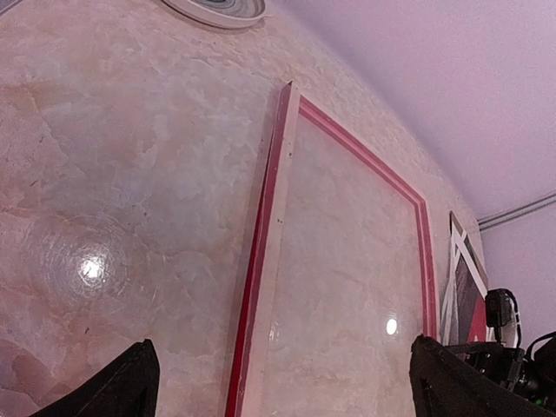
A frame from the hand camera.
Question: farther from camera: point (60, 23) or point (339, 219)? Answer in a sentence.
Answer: The farther one is point (339, 219).

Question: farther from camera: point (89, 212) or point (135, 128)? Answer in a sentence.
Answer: The farther one is point (135, 128).

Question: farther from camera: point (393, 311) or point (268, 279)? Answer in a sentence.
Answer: The farther one is point (393, 311).

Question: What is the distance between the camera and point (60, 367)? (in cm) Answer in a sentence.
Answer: The camera is 13.1 centimetres from point (60, 367).

